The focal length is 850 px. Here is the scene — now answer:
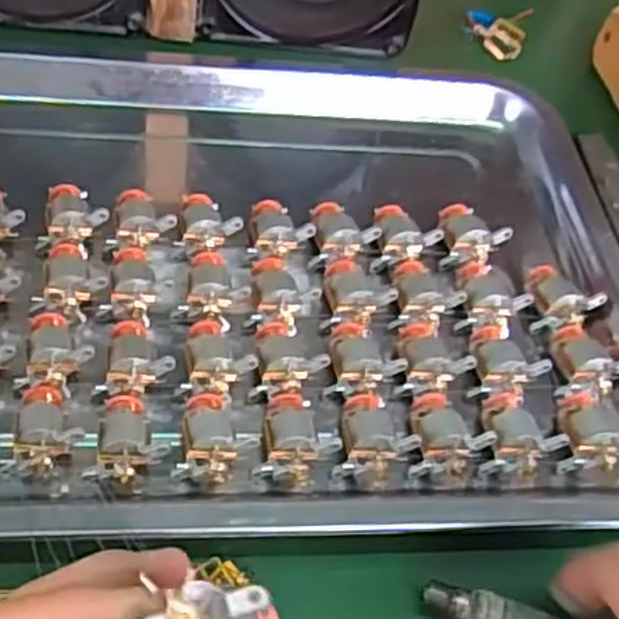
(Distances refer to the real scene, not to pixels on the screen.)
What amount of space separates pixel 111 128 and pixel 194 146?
0.200ft

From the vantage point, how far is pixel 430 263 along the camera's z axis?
1.292 ft

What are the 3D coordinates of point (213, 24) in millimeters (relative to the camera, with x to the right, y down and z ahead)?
(-54, -156, 474)

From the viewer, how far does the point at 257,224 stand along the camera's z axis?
0.38m

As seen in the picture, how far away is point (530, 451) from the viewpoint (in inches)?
12.79

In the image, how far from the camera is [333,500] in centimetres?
31.8

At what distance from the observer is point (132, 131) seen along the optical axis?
52.4 centimetres

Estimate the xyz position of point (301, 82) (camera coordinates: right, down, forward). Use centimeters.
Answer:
(-0.5, -12.8, 49.0)

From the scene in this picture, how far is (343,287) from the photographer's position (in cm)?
36.2

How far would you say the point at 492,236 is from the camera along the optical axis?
15.41 inches

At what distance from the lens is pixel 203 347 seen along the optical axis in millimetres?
329

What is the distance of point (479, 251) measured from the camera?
38.8 cm

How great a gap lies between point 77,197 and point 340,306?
0.12 m

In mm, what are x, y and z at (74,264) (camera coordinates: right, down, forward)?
(-97, -18, 347)

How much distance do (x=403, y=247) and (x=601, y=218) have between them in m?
0.10
